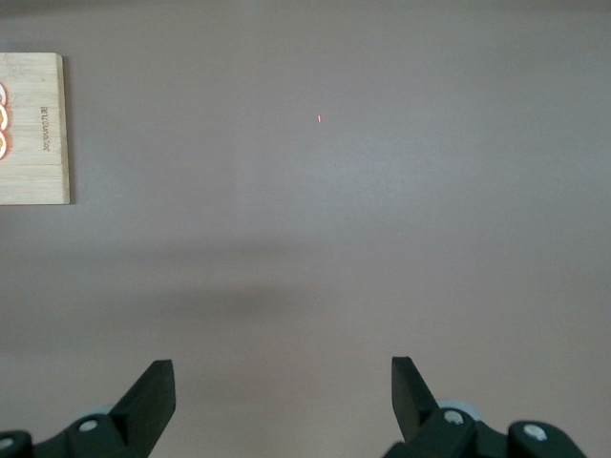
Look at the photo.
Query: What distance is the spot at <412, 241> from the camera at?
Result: 61.5 cm.
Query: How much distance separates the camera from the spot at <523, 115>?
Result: 60.0 cm.
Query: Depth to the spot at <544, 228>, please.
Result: 61.3 cm.
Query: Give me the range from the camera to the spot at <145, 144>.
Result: 60.2 cm.
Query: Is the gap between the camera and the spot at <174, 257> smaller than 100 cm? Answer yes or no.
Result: Yes.
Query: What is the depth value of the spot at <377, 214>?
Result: 61.1 cm.
